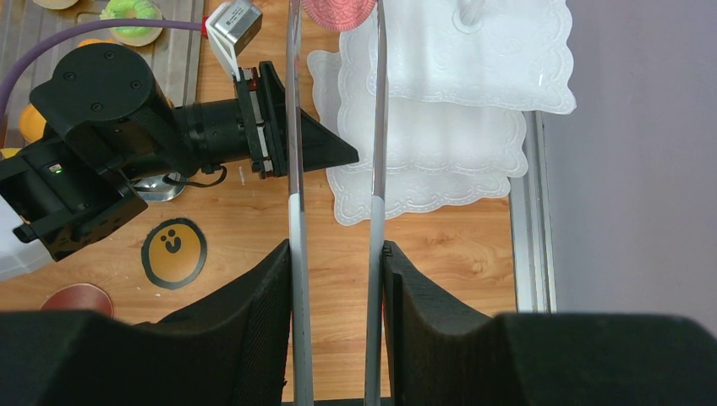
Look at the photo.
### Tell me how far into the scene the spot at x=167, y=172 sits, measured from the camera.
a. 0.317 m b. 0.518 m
a

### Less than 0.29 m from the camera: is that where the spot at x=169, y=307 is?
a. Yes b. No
b

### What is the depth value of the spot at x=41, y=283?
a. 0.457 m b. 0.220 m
a

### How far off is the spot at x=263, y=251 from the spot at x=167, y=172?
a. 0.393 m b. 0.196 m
b

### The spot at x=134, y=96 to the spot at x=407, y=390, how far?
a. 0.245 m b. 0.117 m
a

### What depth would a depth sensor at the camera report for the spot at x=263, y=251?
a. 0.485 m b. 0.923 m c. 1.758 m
a

